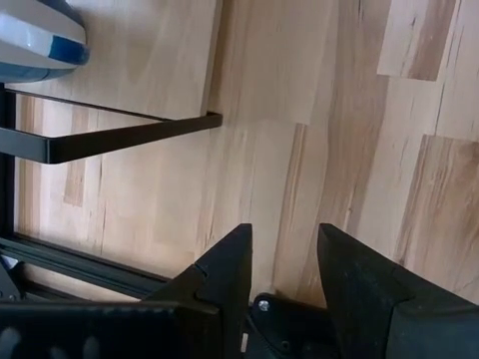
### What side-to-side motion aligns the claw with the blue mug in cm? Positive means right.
-15.5

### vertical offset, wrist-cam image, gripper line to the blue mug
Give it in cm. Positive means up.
+7.0

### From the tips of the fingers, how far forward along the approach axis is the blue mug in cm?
10.7

